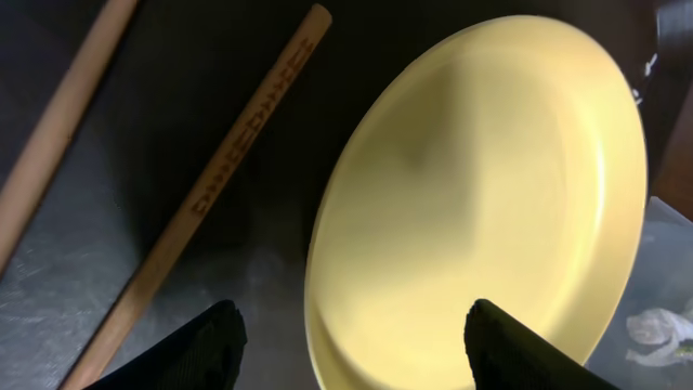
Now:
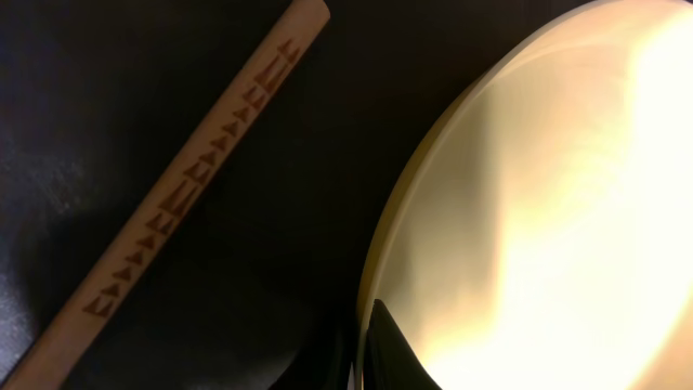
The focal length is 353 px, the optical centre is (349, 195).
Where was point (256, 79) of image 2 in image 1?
[287, 63]
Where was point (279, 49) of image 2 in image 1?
[301, 43]
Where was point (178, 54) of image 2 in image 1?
[240, 51]
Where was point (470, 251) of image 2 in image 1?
[447, 188]
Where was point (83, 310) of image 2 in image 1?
[191, 209]
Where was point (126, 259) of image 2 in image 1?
[213, 178]
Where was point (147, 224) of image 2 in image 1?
[225, 156]
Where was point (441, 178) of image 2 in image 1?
[418, 130]
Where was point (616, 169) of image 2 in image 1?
[568, 124]
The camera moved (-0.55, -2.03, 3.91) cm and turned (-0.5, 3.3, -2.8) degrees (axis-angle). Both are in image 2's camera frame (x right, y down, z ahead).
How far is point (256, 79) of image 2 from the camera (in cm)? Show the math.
Same point in image 1: (287, 63)
Lens distortion: small
Corrected for the turn = (287, 63) rotated by (0.5, -3.3, 2.8) degrees = (272, 55)
Shift in y = 55 - 79 = -24 px
Pixels from centre = 55 - 195 = -140 px
Depth = (focal length * move down - pixels from centre * move ahead) / shift = (353 * (-2.03) - (-140) * 3.91) / (-24) = (-716.59 - (-547.4)) / (-24) = -169.19 / (-24) = 7.0 cm
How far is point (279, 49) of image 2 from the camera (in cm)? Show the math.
Same point in image 1: (301, 43)
Lens distortion: small
Corrected for the turn = (301, 43) rotated by (0.5, -3.3, 2.8) degrees = (288, 35)
Shift in y = 35 - 49 = -14 px
Pixels from centre = 35 - 195 = -160 px
Depth = (focal length * move down - pixels from centre * move ahead) / shift = (353 * (-2.03) - (-160) * 3.91) / (-14) = (-716.59 - (-625.6)) / (-14) = -90.99 / (-14) = 6.5 cm
